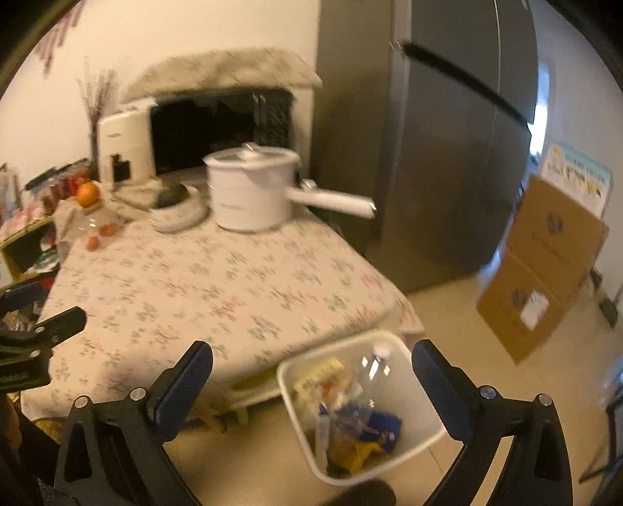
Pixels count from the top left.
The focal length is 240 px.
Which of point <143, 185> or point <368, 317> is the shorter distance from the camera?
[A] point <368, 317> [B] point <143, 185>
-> A
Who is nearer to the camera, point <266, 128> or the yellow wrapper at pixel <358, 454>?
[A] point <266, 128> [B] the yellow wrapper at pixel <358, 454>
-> B
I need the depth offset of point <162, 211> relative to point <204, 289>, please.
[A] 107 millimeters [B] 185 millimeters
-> A
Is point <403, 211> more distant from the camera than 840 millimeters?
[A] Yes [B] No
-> B
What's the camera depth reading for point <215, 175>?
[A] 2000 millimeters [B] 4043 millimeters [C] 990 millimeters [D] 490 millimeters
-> D
